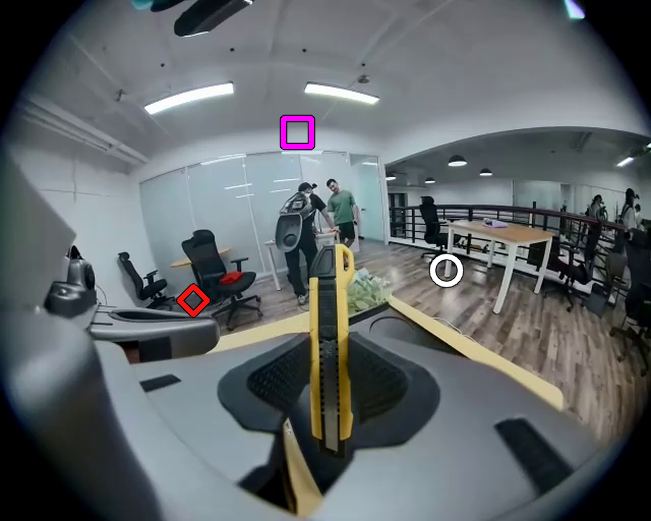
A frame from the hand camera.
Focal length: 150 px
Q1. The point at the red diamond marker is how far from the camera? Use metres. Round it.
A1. About 2.2 m.

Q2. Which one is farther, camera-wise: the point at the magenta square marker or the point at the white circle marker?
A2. The point at the magenta square marker.

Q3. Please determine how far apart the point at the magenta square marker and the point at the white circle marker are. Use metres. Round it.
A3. About 3.7 m.

